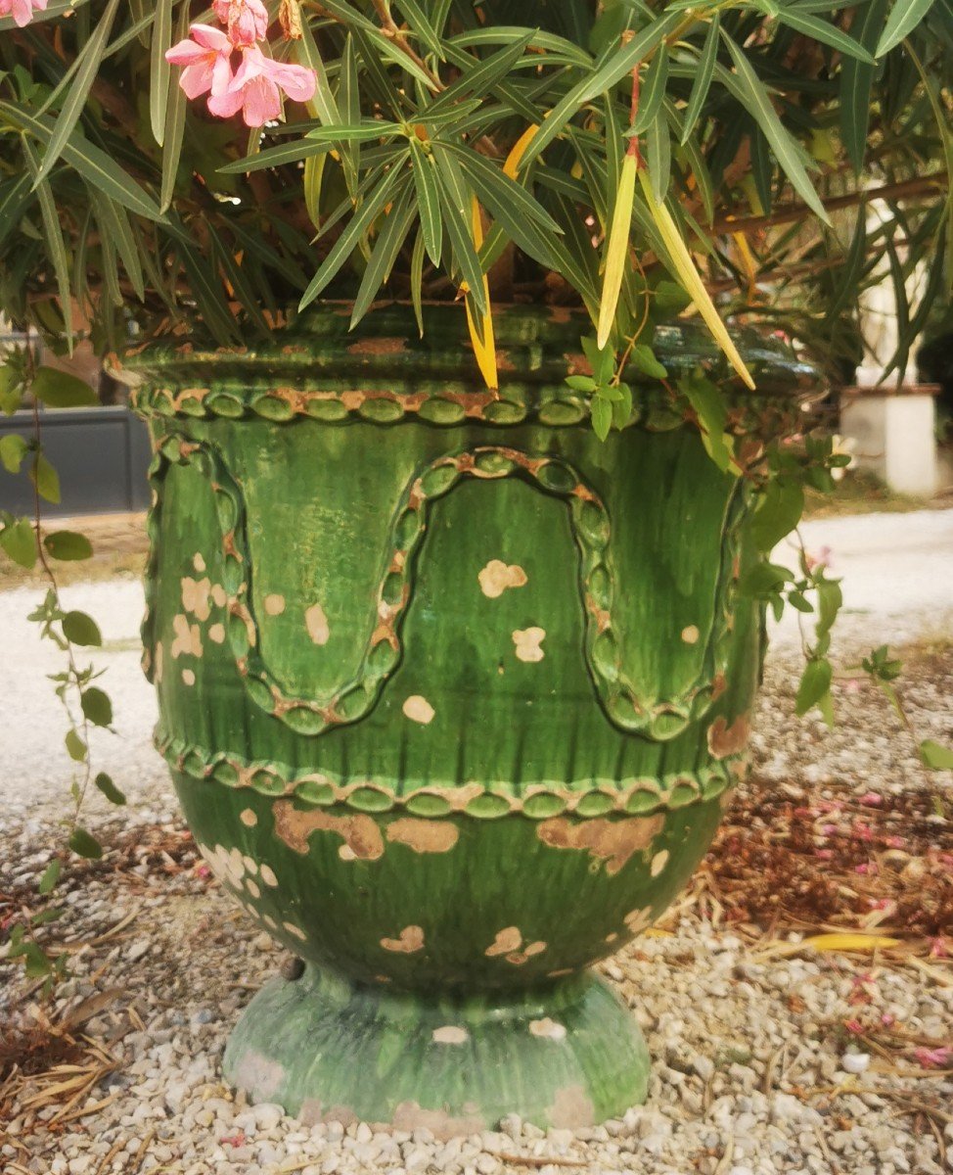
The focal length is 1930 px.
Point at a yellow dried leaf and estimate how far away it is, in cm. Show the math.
Position in the image: (693, 280)
Endpoints: (641, 174), (751, 388)
Span in pixels = √((751 - 641)² + (388 - 174)²) = 241 px
True span ≈ 16.4 cm
Depth = focal length × true span / span in pixels = 1930 × 16.4 / 241 = 131.3 cm
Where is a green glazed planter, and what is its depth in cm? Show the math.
Position in the image: (444, 694)
Endpoints: (432, 312), (468, 1129)
Span in pixels = √((468 - 432)² + (1129 - 312)²) = 818 px
True span ≈ 70.9 cm
Depth = focal length × true span / span in pixels = 1930 × 70.9 / 818 = 167.3 cm
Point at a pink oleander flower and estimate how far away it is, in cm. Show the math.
Position in the image: (265, 87)
Endpoints: (209, 105), (313, 71)
Span in pixels = √((313 - 209)² + (105 - 71)²) = 109 px
True span ≈ 6.5 cm
Depth = focal length × true span / span in pixels = 1930 × 6.5 / 109 = 115.1 cm
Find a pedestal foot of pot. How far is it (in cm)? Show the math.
Position in the image: (439, 1053)
Endpoints: (228, 1050), (647, 1059)
Span in pixels = √((647 - 228)² + (1059 - 1050)²) = 419 px
True span ≈ 39.6 cm
Depth = focal length × true span / span in pixels = 1930 × 39.6 / 419 = 182.4 cm
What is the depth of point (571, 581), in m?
1.64
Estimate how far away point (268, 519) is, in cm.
166.8
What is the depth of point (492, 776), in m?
1.64
